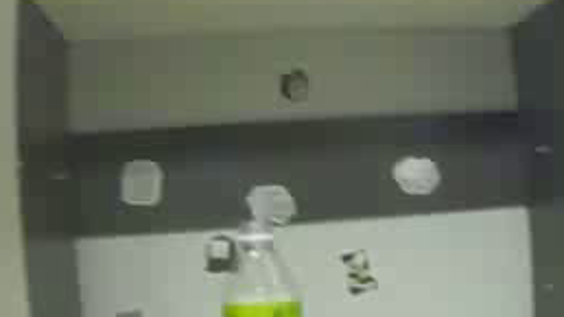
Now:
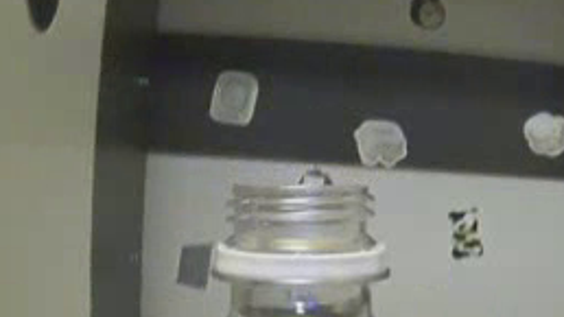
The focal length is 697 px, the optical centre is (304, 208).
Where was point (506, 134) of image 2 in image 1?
[379, 180]
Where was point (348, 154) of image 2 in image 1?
[245, 217]
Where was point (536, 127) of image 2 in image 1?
[405, 171]
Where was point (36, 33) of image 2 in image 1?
out of view
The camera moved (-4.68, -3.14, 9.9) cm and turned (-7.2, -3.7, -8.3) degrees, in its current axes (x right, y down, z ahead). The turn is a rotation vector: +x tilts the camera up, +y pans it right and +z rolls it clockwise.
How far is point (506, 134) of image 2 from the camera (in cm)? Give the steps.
Same point in image 1: (379, 180)
Lens distortion: too large to triangulate
Depth ≈ 60.1 cm
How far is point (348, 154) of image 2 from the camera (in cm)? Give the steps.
Same point in image 1: (245, 217)
Lens distortion: too large to triangulate
Depth ≈ 59.8 cm
